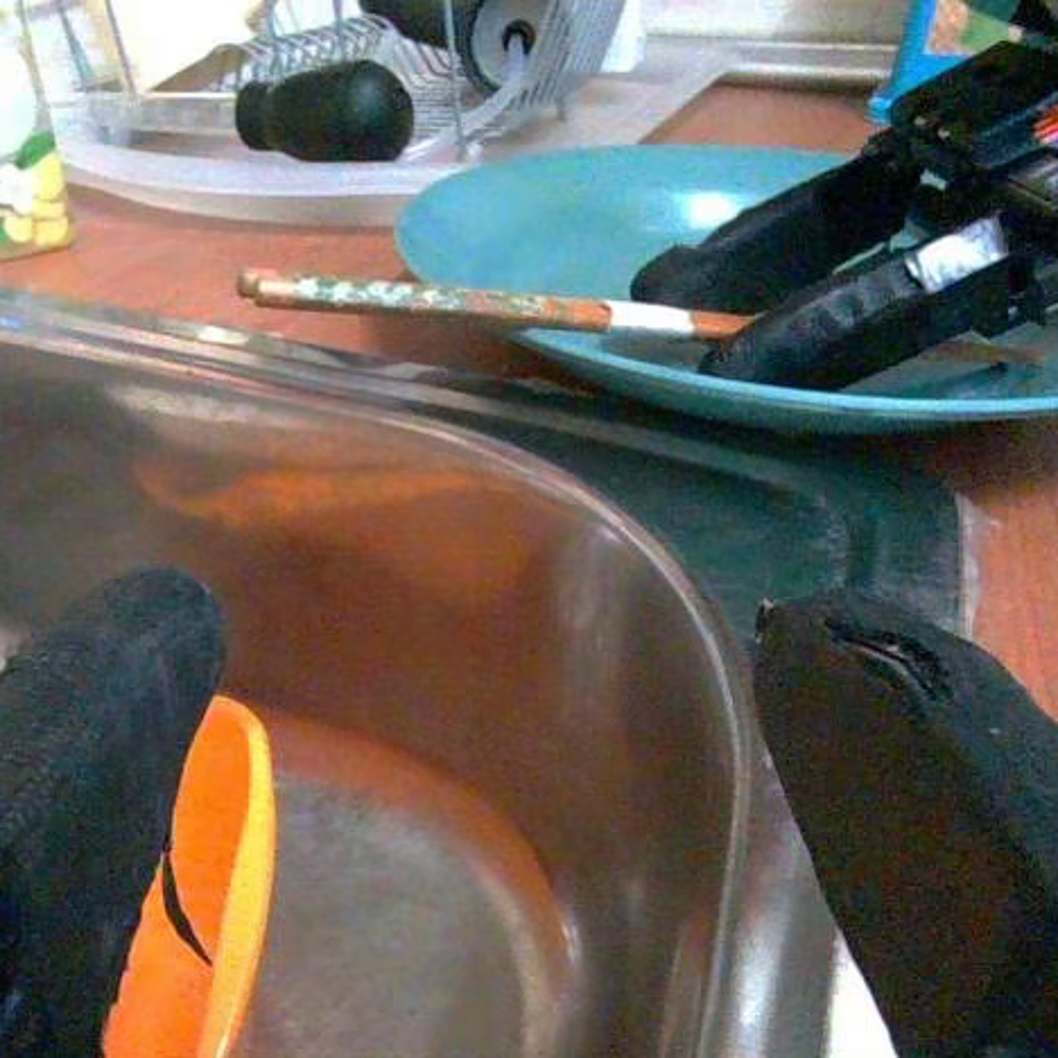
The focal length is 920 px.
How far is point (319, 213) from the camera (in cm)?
40.4
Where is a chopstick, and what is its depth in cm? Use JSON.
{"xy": [265, 288], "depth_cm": 20.0}
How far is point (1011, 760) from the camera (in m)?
0.066
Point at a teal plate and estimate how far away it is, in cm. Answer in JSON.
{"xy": [557, 224], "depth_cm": 34.6}
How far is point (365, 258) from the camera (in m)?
0.382
